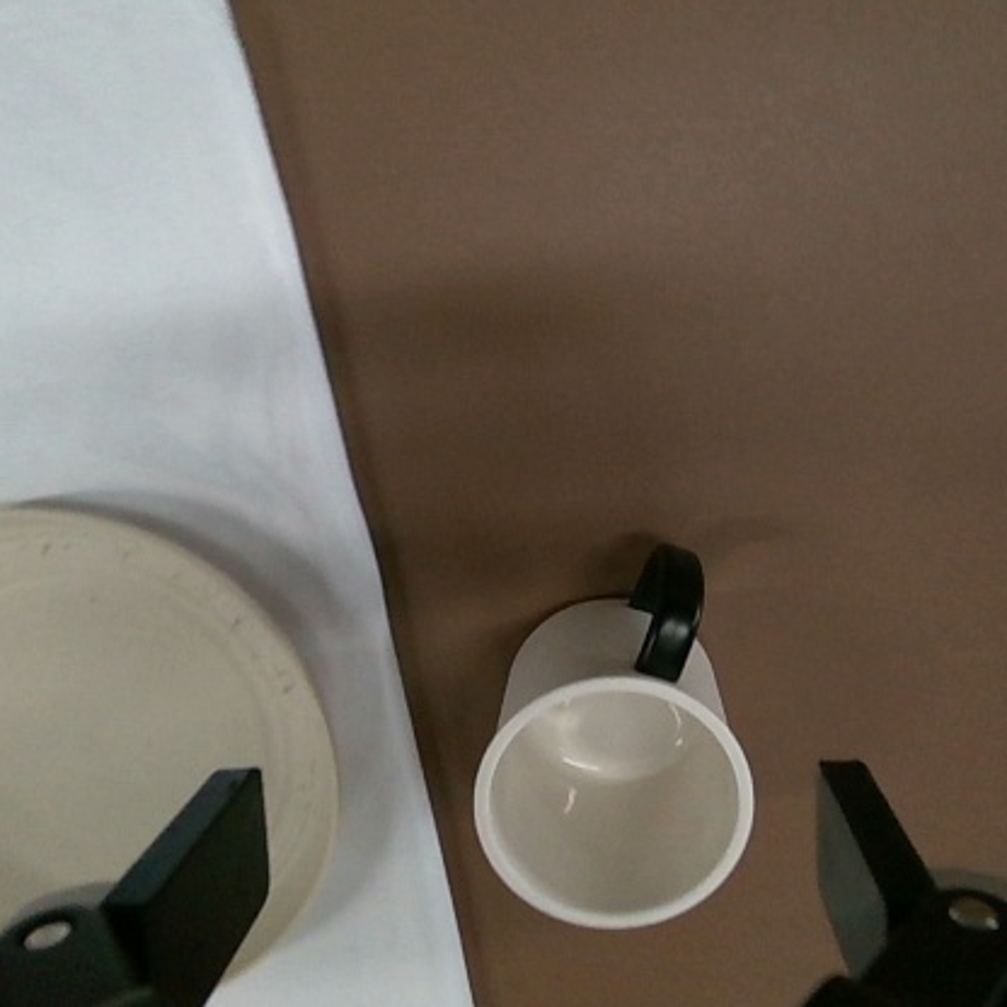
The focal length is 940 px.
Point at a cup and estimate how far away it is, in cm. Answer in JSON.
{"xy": [611, 787], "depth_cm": 40.1}
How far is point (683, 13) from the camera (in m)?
0.342
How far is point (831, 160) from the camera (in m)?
0.353
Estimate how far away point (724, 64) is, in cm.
34.6
